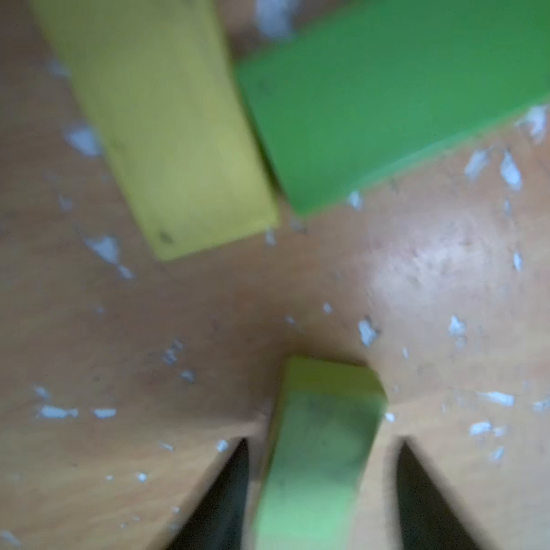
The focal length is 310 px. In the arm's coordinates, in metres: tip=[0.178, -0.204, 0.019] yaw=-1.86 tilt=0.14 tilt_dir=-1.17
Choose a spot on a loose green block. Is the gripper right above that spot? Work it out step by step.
Loose green block: at (319, 452)
Spot straight below the gripper: (316, 453)
Gap right in the picture ≈ -0.001 m
Gap up in the picture ≈ 0.009 m
Picture right, in the arm's axes = (cos(yaw), sin(yaw)) = (cos(-1.86), sin(-1.86)) = (-0.285, -0.958)
Picture up, in the arm's axes = (-sin(yaw), cos(yaw)) = (0.958, -0.285)
Move = gap right × picture right + gap up × picture up = -0.001 × (-0.285, -0.958) + 0.009 × (0.958, -0.285) = (0.009, -0.002) m
New position = tip + move = (0.178, -0.204) + (0.009, -0.002) = (0.187, -0.206) m
Length of the move = √(0.009² + (-0.002)²) = 0.009 m
Lined up (within 0.02 m)? 0.009 < 0.02, so yes
